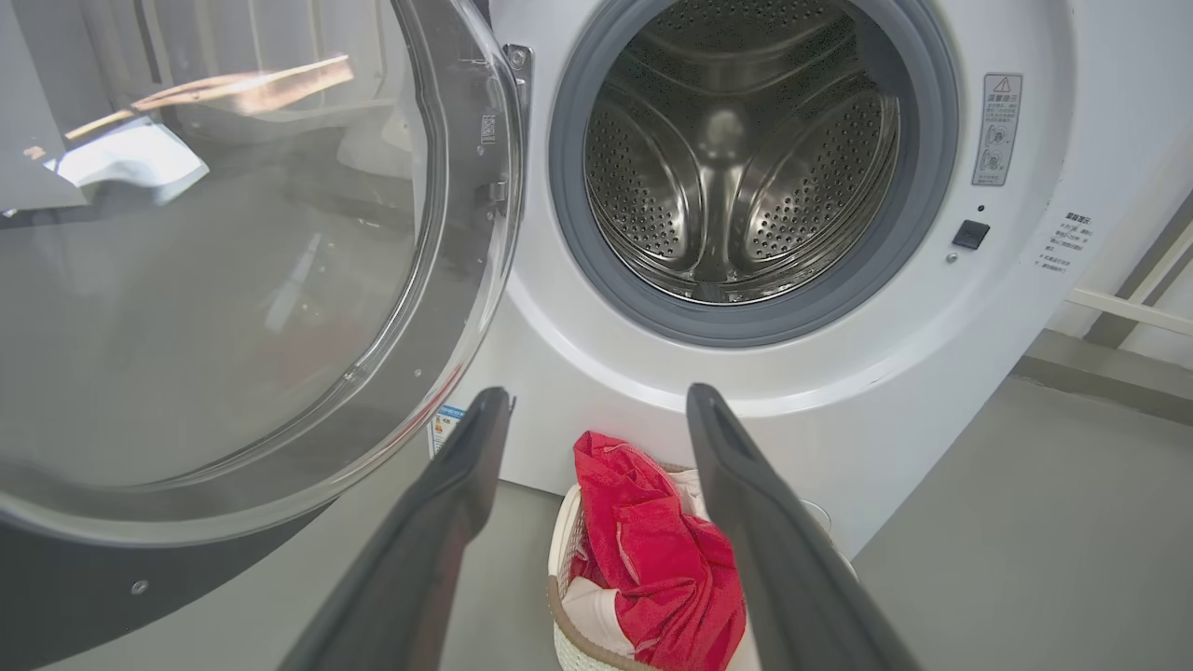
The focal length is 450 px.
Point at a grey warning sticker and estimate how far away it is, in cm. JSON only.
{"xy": [996, 130], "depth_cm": 34.0}
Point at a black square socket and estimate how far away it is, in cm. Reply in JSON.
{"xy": [971, 233], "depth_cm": 38.1}
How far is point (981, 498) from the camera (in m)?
0.837
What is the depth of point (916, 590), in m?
0.646
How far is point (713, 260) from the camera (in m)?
0.794
